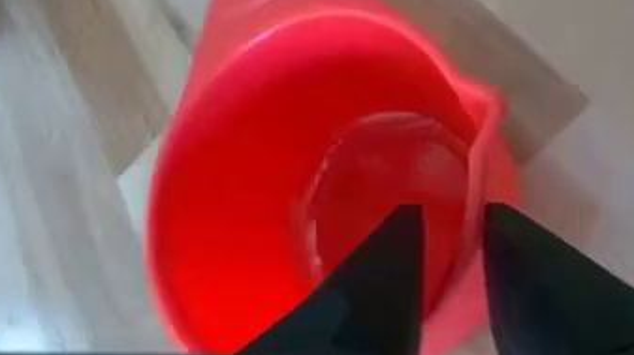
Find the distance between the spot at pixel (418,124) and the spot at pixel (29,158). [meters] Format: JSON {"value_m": 0.185}
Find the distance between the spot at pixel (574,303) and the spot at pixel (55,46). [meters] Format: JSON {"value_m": 0.270}
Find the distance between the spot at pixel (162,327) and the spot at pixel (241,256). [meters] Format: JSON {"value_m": 0.068}
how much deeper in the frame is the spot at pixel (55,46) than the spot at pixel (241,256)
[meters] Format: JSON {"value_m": 0.135}
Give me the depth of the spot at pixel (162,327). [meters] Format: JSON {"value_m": 0.202}
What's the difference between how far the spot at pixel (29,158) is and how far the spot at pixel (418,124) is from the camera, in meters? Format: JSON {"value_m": 0.117}
